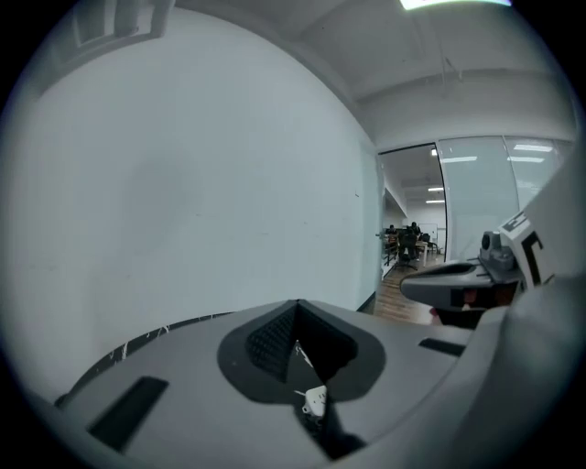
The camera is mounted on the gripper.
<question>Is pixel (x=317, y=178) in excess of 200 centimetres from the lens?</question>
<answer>no</answer>
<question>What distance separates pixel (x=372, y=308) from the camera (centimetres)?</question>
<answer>about 160.6 centimetres</answer>
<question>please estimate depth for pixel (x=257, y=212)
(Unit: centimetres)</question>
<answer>about 58.9 centimetres</answer>
